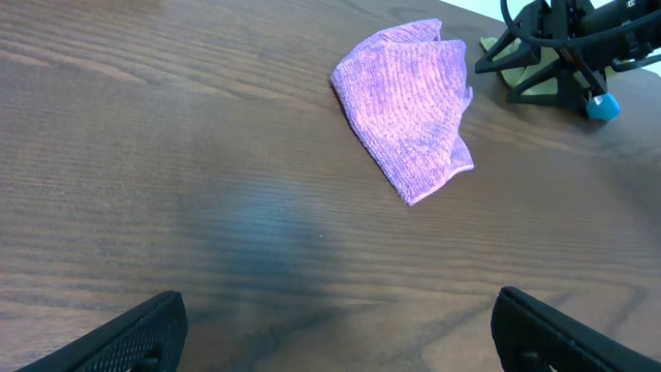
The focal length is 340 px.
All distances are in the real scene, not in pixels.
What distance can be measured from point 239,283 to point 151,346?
0.430ft

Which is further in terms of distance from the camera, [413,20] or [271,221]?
[413,20]

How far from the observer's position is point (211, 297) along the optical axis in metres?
0.198

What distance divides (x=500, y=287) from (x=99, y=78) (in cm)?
36.1

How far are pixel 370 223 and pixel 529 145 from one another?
28.1cm

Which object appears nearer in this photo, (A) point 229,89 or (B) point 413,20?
(A) point 229,89

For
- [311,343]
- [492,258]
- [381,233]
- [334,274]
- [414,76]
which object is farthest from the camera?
[414,76]

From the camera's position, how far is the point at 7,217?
0.185m

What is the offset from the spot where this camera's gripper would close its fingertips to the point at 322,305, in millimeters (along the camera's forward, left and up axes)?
(122, 6, -43)

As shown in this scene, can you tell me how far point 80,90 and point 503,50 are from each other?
416 mm

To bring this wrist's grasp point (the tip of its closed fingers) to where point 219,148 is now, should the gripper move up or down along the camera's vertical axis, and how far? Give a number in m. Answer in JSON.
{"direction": "up", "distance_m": 0.063}

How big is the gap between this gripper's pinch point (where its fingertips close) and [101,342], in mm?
54

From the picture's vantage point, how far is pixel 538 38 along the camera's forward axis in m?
0.320

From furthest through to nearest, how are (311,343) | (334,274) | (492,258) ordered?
(492,258), (334,274), (311,343)

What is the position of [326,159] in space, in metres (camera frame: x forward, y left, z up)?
(0.290, 0.005, 0.023)

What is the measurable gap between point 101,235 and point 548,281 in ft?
1.151

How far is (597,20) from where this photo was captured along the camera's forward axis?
314mm

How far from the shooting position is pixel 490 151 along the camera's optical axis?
38.3cm

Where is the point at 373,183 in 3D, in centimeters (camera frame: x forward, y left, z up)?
(29.3, -3.5, 0.3)

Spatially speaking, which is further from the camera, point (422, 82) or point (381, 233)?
point (422, 82)

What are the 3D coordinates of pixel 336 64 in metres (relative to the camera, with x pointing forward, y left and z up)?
(0.377, -0.003, 0.137)

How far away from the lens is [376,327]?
0.221 m

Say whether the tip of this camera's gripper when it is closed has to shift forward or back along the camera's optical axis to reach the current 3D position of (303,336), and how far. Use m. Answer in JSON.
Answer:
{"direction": "forward", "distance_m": 0.107}

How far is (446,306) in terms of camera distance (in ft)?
0.814

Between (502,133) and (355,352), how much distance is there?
1.088 feet

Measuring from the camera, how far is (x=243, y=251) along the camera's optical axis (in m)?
0.219

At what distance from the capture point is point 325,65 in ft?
1.208
